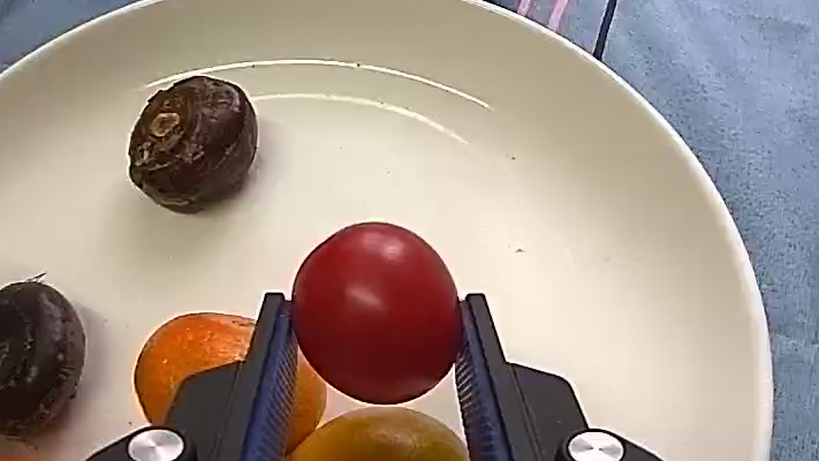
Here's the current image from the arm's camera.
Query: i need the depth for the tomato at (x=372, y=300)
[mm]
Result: 106
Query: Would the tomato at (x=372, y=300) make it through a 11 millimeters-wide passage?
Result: Nope.
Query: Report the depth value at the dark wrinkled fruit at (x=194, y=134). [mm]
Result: 204
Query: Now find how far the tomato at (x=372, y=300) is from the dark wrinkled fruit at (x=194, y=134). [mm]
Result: 114
